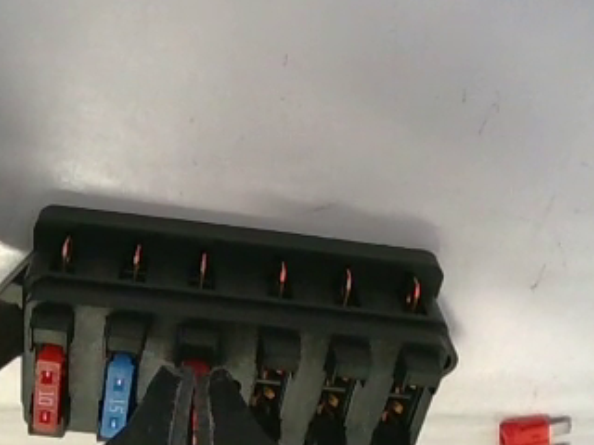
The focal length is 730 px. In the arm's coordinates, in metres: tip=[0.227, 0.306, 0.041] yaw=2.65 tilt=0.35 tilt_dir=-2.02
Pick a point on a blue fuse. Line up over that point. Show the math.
Blue fuse: at (121, 369)
Going straight down, the gripper lands at: (186, 313)
Offset right in the picture ≈ -0.011 m
Offset up in the picture ≈ 0.008 m (as if seen from straight overhead; perspective puts the point's pixel below the landing spot)
Picture right, in the arm's axes = (cos(yaw), sin(yaw)) = (cos(2.65), sin(2.65)) = (-0.882, 0.472)
Picture up, in the arm's axes = (-sin(yaw), cos(yaw)) = (-0.472, -0.882)
Move = offset right × picture right + offset up × picture up = -0.011 × (-0.882, 0.472) + 0.008 × (-0.472, -0.882) = (0.006, -0.012) m
Goal = tip + move = (0.227, 0.306) + (0.006, -0.012) = (0.233, 0.294) m
Distance to move = √(0.006² + (-0.012)²) = 0.013 m
Already lined up (within 0.02 m)? 0.013 < 0.02, so yes
